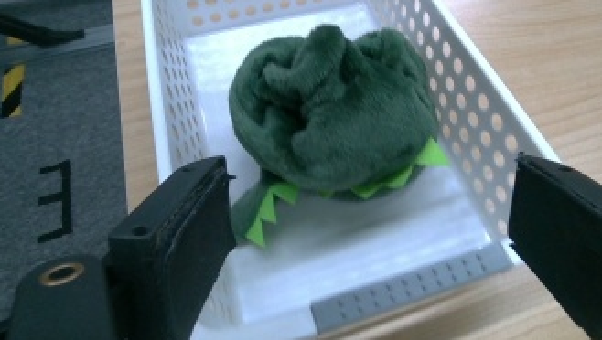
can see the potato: NO.
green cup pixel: No green cup visible.
